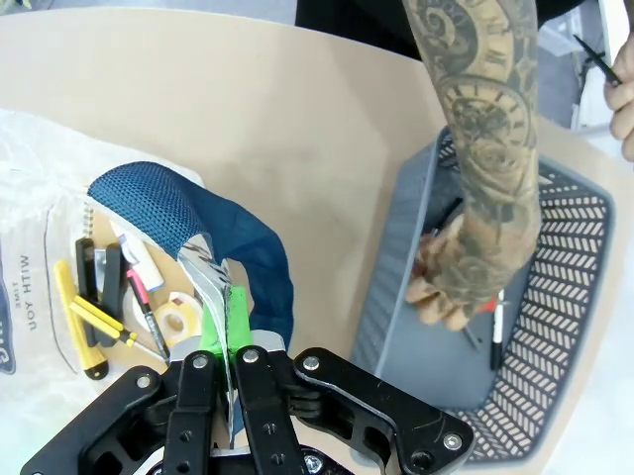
what's the real distance the pen at (495, 321) to the dark grey basket at (555, 229)
In mm, please. 122 millimetres.
what's the real distance the surface at (216, 65) to the surface at (256, 169)
In mm, please. 118 millimetres.
what's the real distance the surface at (213, 74) to the surface at (358, 214)
In mm, please. 205 millimetres.
what's the real distance the surface at (441, 356) to the surface at (144, 104)
In mm, please. 410 millimetres.
between the surface at (383, 412) and the surface at (358, 214) which is further from camera The surface at (358, 214).
What's the distance from my viewpoint to the pen at (495, 321)? In mm, please. 362 millimetres.
